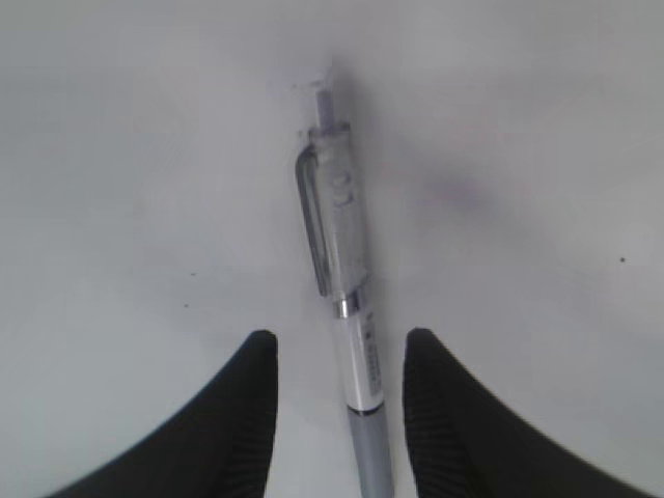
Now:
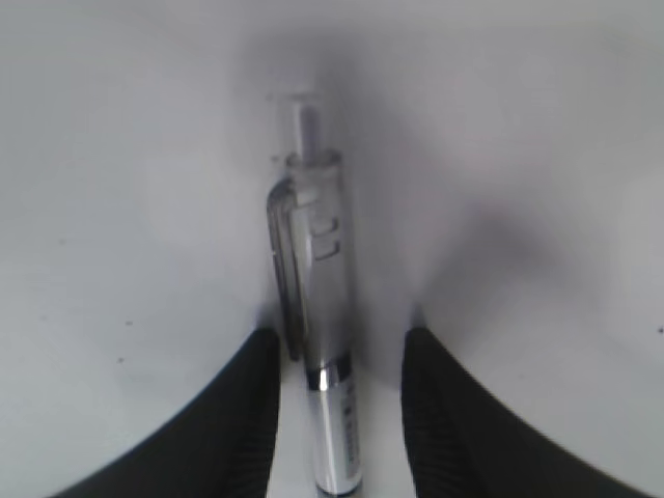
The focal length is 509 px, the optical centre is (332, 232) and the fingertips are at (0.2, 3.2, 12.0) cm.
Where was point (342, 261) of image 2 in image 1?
[356, 209]
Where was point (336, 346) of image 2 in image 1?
[355, 278]
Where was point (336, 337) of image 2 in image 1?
[354, 272]
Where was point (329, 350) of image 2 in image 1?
[349, 281]
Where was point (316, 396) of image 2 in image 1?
[341, 323]
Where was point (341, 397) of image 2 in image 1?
[362, 323]
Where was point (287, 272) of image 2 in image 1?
[313, 220]
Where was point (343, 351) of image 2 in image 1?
[361, 283]
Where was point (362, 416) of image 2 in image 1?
[381, 342]
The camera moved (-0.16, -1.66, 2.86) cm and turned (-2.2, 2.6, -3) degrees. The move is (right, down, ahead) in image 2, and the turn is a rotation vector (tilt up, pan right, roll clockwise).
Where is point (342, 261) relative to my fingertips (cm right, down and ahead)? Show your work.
Same point in image 1: (356, 209)
Lens distortion: small
Without the rotation = (356, 209) rotated by (2.2, -2.6, 3) degrees = (335, 190)
Parallax in y = 190 - 261 = -71 px
Pixels from centre = 190 - 232 = -42 px
Depth = (focal length · move down - pixels from centre · move ahead) / parallax = (509 · (-1.66) - (-42) · 2.86) / (-71) = (-844.94 - (-120.12)) / (-71) = -724.82 / (-71) = 10.2 cm
Right of the camera = (x - centre x) · depth / focal length = (342 - 332) · 10.2 / 509 = 0.2 cm
Down from the camera = (y - centre y) · depth / focal length = (261 - 232) · 10.2 / 509 = 0.6 cm
Offset = (right, down, depth) - fingertips = (0.2, 0.6, 10.2) - (0.2, 3.2, 12.0) = (0.0, -2.6, -1.8) cm
Between the fingers? no
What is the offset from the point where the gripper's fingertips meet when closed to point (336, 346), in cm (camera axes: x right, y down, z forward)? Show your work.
Same point in image 1: (355, 278)
Lens distortion: small
Without the rotation = (355, 278) rotated by (2.2, -2.6, 3) degrees = (330, 259)
Parallax in y = 259 - 346 = -87 px
Pixels from centre = 259 - 232 = 27 px
Depth = (focal length · move down - pixels from centre · move ahead) / parallax = (509 · (-1.66) - 27 · 2.86) / (-87) = (-844.94 - 77.22) / (-87) = -922.16 / (-87) = 10.6 cm
Right of the camera = (x - centre x) · depth / focal length = (336 - 332) · 10.6 / 509 = 0.1 cm
Down from the camera = (y - centre y) · depth / focal length = (346 - 232) · 10.6 / 509 = 2.4 cm
Offset = (right, down, depth) - fingertips = (0.1, 2.4, 10.6) - (0.2, 3.2, 12.0) = (-0.1, -0.8, -1.4) cm
Between the fingers? maybe
